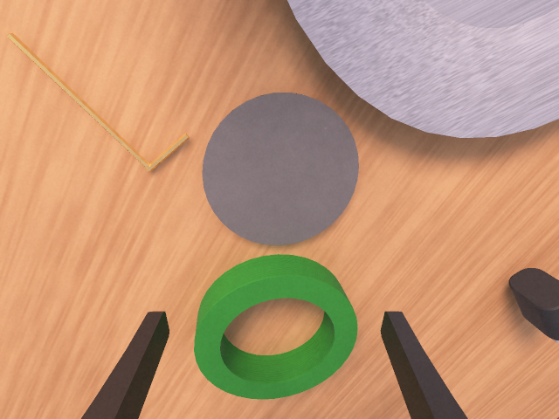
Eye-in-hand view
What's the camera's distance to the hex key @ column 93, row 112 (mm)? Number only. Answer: 146
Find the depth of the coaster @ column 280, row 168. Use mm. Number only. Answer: 170
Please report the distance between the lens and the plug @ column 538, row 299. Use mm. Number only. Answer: 216
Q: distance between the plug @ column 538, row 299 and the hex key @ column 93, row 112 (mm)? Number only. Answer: 306
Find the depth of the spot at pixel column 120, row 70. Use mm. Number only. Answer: 143
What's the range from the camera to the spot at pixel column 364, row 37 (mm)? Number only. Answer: 141
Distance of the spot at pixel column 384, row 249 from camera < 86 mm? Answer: No.
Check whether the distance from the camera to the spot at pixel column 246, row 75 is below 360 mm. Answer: Yes.
